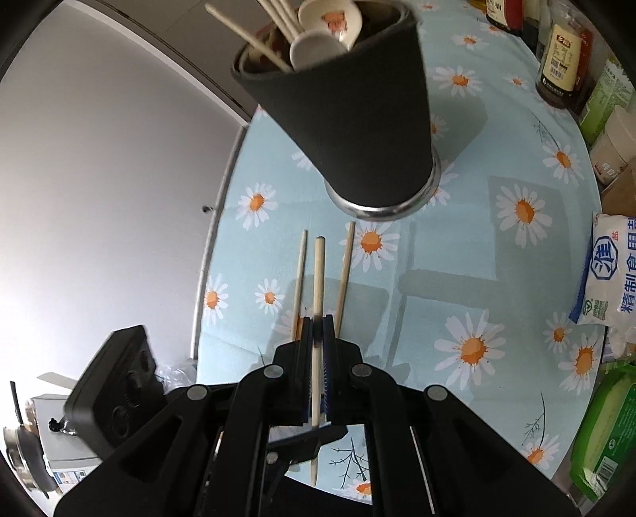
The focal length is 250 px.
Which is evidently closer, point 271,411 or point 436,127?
point 271,411

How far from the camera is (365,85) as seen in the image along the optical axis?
0.272 feet

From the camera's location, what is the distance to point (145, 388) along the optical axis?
4.29 inches

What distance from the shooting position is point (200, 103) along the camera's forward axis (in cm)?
122.5

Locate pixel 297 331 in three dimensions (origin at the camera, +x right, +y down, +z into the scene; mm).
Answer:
(-17, 65, 231)

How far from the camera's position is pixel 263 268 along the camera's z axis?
0.260 metres

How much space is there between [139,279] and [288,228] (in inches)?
49.23

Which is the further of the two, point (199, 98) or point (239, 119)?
point (239, 119)

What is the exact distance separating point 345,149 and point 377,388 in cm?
12.3

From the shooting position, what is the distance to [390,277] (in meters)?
0.204

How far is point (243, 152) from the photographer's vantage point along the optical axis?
0.316 metres

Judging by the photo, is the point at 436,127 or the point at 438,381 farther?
the point at 436,127

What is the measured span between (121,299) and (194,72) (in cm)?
139.4

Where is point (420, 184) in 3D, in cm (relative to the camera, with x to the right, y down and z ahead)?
(9.0, -6.7, 18.5)

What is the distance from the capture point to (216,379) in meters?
0.264

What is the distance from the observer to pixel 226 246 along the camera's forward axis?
0.955 ft

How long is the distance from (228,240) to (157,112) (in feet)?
4.396

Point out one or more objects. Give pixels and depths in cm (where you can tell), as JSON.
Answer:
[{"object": "holder", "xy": [349, 112], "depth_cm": 9.9}, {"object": "lifted chopstick", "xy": [318, 274]}]
